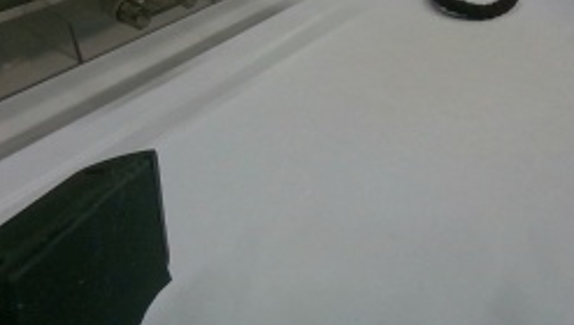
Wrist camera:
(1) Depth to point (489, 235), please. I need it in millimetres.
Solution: Around 178 mm
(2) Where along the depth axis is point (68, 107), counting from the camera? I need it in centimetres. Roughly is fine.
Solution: Around 25 cm
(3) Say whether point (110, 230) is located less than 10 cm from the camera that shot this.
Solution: Yes
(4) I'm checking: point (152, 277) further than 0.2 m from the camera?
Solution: No
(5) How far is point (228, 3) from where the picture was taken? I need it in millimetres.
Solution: Around 327 mm
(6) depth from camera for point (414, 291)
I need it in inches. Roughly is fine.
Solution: Around 6 in
